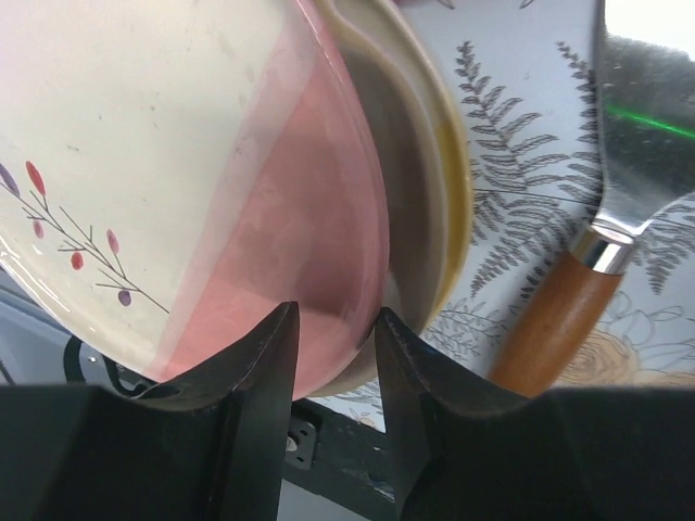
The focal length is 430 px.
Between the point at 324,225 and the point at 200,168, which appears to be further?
the point at 200,168

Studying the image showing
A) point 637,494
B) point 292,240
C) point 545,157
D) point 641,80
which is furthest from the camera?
point 292,240

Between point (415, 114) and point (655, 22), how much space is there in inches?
2.67

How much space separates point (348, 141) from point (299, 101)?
0.070ft

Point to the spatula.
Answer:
(592, 250)

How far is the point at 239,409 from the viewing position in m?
0.065

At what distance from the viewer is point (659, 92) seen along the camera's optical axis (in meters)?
0.120

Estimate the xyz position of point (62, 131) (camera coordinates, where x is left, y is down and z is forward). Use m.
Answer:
(0.130, -0.062, 0.197)

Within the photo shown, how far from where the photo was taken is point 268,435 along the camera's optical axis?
0.090 meters

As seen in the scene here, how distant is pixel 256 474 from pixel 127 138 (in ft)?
0.541

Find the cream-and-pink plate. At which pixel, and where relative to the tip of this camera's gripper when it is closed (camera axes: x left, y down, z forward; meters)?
[163,130], offset (0.072, -0.074, 0.028)

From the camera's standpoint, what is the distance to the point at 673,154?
0.412 ft

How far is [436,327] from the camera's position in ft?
0.679

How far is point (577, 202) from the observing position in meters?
0.150

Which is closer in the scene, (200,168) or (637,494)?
(637,494)

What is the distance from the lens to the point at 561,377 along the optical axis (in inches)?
7.65

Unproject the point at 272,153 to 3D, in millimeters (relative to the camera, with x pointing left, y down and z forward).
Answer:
(25, -41, 156)

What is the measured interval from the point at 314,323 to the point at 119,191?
0.115 metres

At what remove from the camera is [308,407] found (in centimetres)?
29.9
